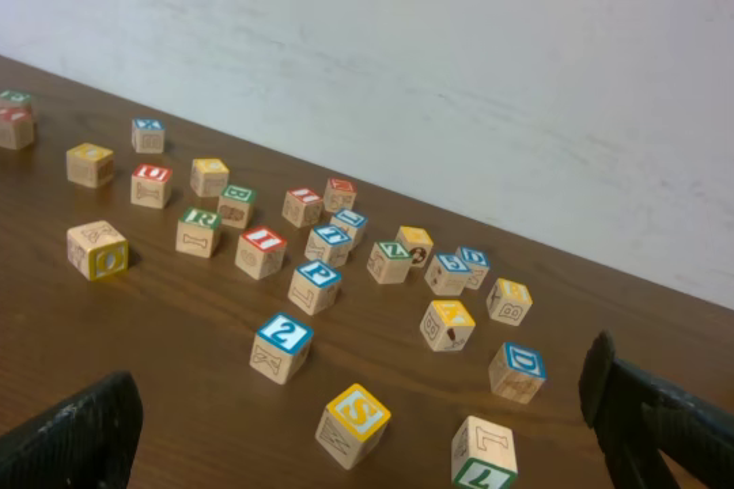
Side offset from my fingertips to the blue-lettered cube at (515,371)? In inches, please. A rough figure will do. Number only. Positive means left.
-5
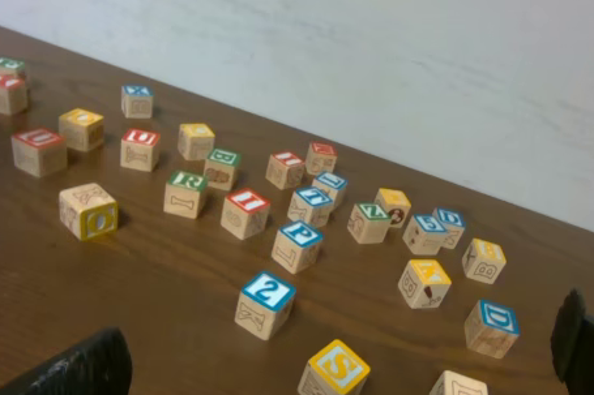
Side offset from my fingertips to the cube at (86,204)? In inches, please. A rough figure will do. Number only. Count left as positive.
+7
